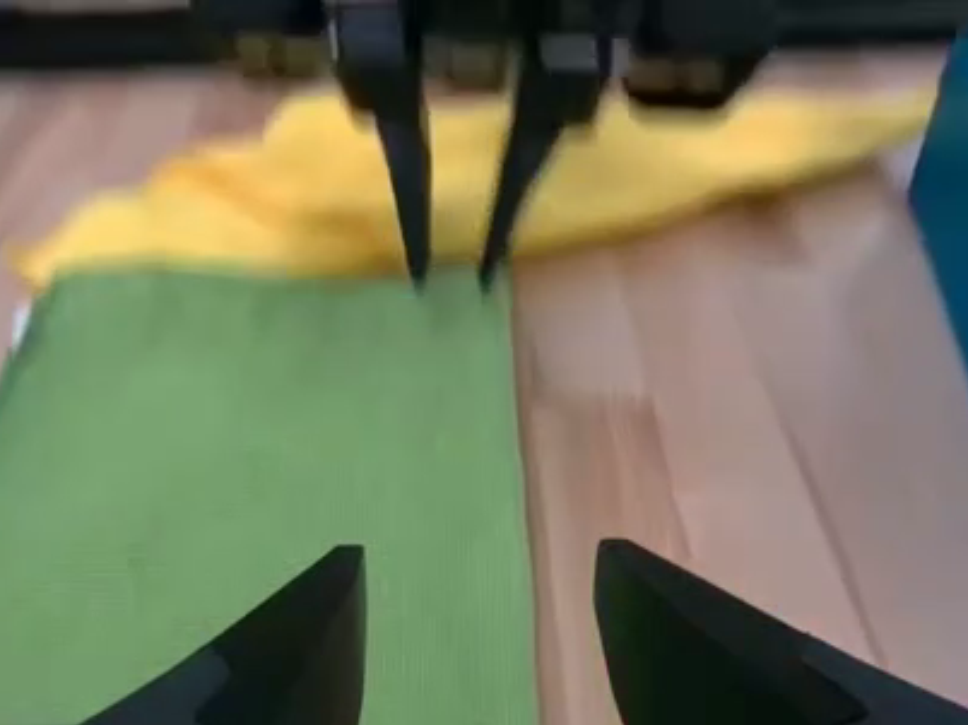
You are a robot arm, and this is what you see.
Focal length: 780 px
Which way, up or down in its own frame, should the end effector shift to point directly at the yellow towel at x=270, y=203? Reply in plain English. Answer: To aim directly at the yellow towel at x=270, y=203, the end effector must shift, in its own frame, up.
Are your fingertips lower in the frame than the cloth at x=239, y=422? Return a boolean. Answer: True.
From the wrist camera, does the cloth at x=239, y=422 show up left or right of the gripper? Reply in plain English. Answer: The side of the gripper that the cloth at x=239, y=422 is on is the left.
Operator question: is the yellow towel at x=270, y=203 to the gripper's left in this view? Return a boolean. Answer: true
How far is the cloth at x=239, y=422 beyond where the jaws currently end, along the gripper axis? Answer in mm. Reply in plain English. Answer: Along the tool axis, the cloth at x=239, y=422 sits beyond the tool tip by 172 mm.
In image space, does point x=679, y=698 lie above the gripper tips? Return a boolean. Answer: False.
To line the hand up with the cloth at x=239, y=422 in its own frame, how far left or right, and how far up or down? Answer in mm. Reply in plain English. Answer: Aligning the claw with the cloth at x=239, y=422 in the gripper's own frame takes 71 mm left and 35 mm down.
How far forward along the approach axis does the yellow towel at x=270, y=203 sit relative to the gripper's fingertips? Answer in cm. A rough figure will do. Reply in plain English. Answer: Measured along the approach axis, the fingertips are short of the yellow towel at x=270, y=203 by 28 cm.
